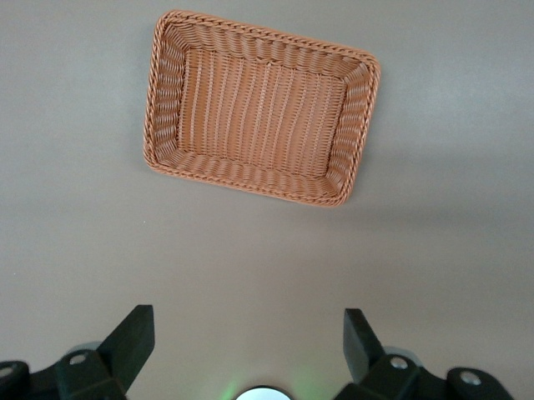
Quick sanity check: is the wicker basket at pixel x=259, y=110 closer than 60 cm to the end effector tips?
A) No
B) Yes
B
